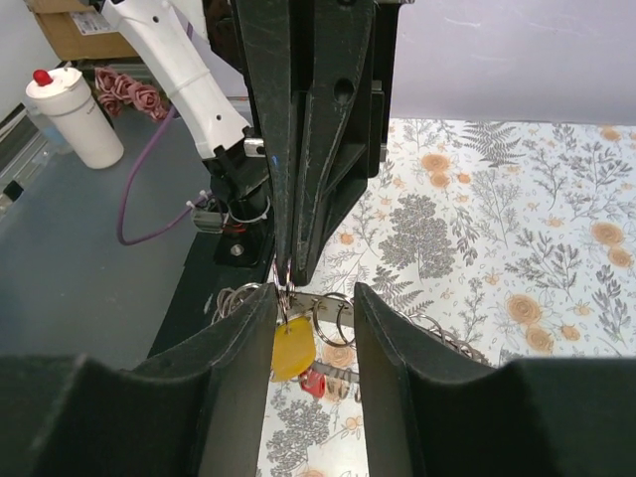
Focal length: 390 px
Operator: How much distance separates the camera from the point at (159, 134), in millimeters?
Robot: Approximately 484 millimeters.
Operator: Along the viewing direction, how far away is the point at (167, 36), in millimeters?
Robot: Approximately 430 millimeters.
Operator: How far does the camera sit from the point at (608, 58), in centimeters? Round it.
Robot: Approximately 64 centimeters.
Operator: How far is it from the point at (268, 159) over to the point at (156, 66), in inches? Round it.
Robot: Approximately 14 inches.
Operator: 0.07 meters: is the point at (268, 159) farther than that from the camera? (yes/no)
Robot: Yes.
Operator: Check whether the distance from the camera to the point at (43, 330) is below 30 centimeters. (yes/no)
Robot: No.
